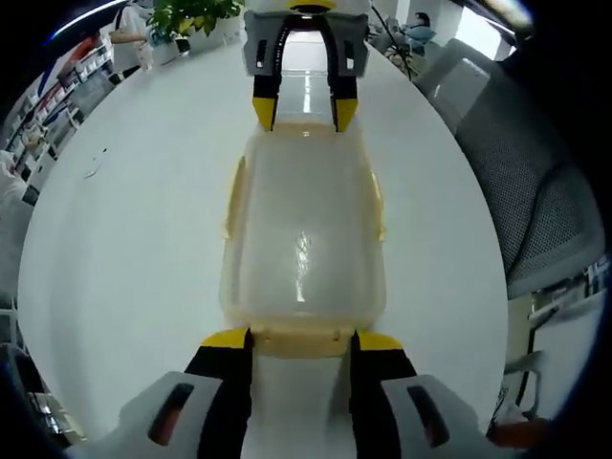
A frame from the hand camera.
Q: Where along the depth axis is point (x=327, y=360), counting from the camera? Measure in metres.
A: 0.113 m
Q: Let me know the depth of point (x=278, y=410). Measure in metres.
A: 0.101 m
Q: Between point (x=436, y=150) and point (x=380, y=301), which is nearer the lens?
A: Point (x=380, y=301)
Q: How far away from the viewer does point (x=203, y=267) sit? Measure in metres.
A: 0.139 m
Q: In this picture, how far from the camera is point (x=358, y=211)? Measure in metres.
A: 0.152 m
Q: Compute the depth of point (x=215, y=96) in camera coordinates. Measure in metres.
A: 0.237 m
Q: What's the as-the-crow-flies distance from point (x=358, y=211) to point (x=436, y=150)? Measure in metres.
A: 0.158 m
Q: What's the straight distance from point (x=327, y=360) over to point (x=380, y=301)? Measure in metres.
A: 0.054 m
